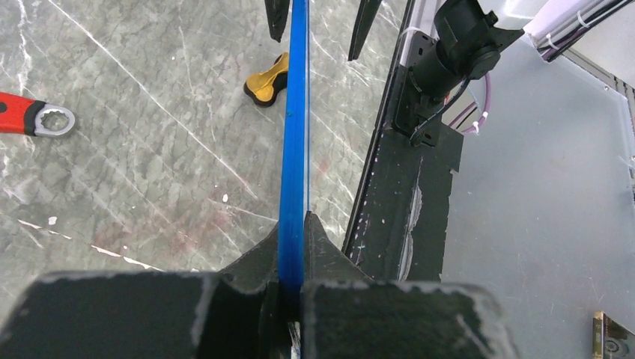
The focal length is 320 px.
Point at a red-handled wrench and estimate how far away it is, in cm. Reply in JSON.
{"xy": [22, 111], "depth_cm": 27.7}
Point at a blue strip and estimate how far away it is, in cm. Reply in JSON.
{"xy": [296, 145], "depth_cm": 10.9}
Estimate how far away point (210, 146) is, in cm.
33.9
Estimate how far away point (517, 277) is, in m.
0.419
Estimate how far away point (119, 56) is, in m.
0.338
